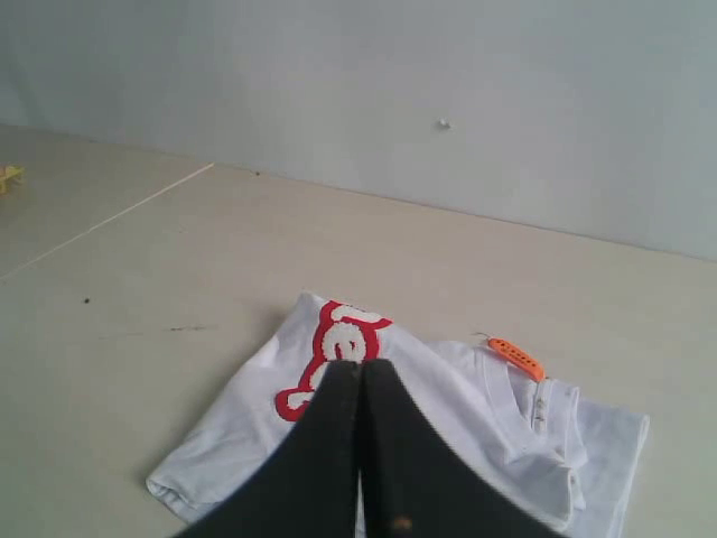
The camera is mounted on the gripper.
Taking depth into account, the point at <20, 293> and the point at <137, 479> are 43.7 cm apart.
From the viewpoint of this photo, the point at <137, 479> is 46.7 cm away.
The point at <380, 270> has a depth from the camera of 69.2 cm.
A string stretched from the point at <316, 298> to the point at <113, 378> would measure 23.0 cm.
